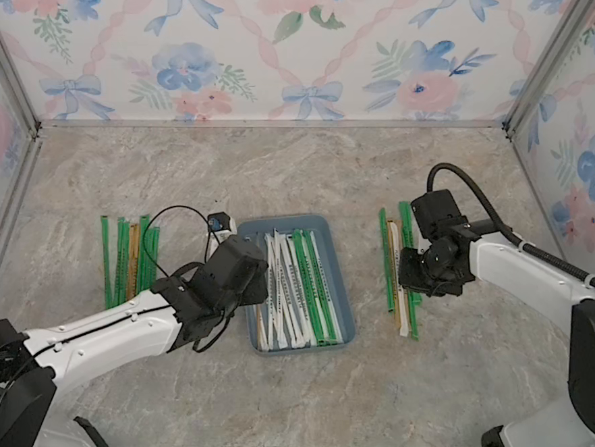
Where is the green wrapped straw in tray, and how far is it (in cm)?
(304, 248), 100.5 cm
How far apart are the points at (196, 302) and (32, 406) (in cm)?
25.1
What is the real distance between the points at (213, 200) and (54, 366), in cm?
66.1
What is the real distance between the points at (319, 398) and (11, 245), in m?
0.67
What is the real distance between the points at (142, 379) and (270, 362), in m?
0.22
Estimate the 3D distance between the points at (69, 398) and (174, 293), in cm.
37.2
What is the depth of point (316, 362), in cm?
87.6
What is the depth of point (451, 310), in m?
0.94
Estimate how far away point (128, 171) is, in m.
1.15
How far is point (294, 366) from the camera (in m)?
0.87
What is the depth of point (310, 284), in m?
0.95
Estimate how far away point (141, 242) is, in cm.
102.6
